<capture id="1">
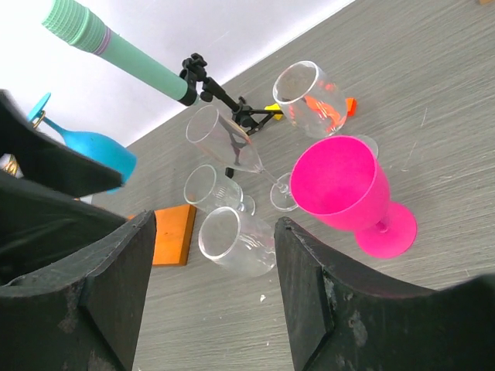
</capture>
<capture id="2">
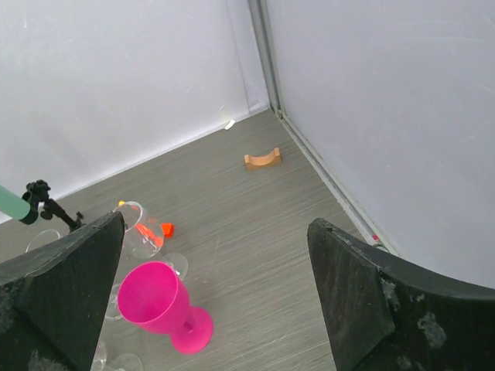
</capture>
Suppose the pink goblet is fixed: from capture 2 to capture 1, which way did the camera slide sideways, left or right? left
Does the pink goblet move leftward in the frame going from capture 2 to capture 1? no
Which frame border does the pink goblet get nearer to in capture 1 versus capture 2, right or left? right
